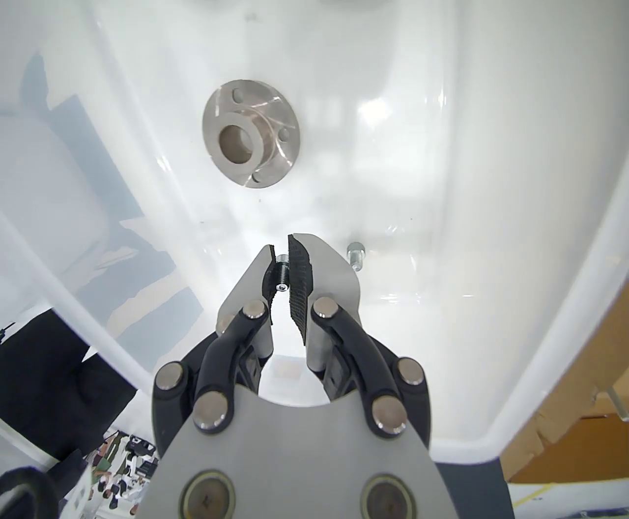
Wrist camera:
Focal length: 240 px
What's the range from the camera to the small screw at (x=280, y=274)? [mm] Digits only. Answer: 120
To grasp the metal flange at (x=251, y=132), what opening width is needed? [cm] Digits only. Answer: 4.9
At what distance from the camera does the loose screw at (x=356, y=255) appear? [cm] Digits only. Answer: 15.7
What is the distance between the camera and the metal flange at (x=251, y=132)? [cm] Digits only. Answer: 11.1
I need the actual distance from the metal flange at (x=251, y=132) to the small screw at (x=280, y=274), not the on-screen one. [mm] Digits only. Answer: 70
